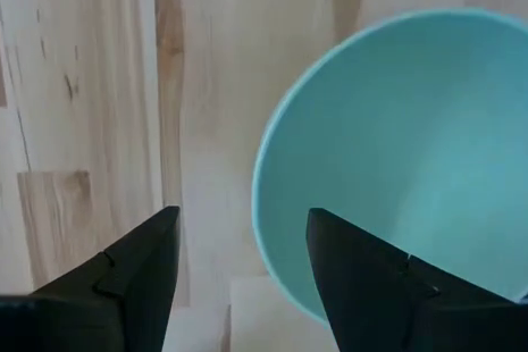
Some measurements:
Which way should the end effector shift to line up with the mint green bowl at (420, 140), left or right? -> right
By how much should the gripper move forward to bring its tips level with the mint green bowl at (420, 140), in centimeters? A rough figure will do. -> 11
